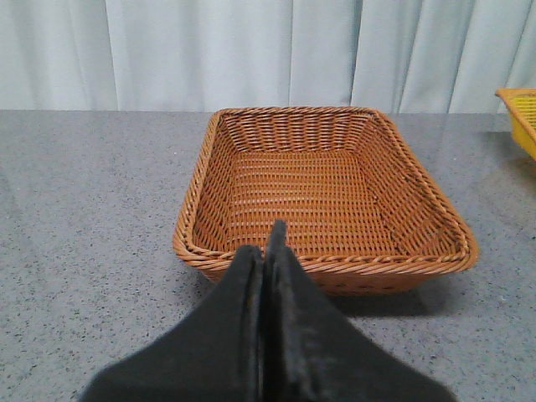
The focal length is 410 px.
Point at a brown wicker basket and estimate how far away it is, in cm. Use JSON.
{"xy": [327, 264], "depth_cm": 30.3}
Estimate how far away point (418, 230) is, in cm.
39.3
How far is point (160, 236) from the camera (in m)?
0.437
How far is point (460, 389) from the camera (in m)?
0.291
